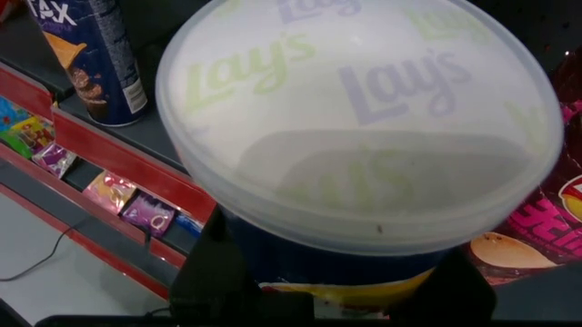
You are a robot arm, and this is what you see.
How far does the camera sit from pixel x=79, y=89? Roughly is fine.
Looking through the camera, pixel x=79, y=89 is about 28 centimeters away.
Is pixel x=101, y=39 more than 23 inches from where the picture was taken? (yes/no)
no
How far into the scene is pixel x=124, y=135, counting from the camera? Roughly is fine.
In camera coordinates, pixel x=124, y=135 has a depth of 32 centimeters.
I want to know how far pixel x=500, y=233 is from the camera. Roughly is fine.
The depth of pixel x=500, y=233 is 19 centimeters.
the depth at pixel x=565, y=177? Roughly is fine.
In camera coordinates, pixel x=565, y=177 has a depth of 16 centimeters.
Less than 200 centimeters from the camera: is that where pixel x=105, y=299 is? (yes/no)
yes
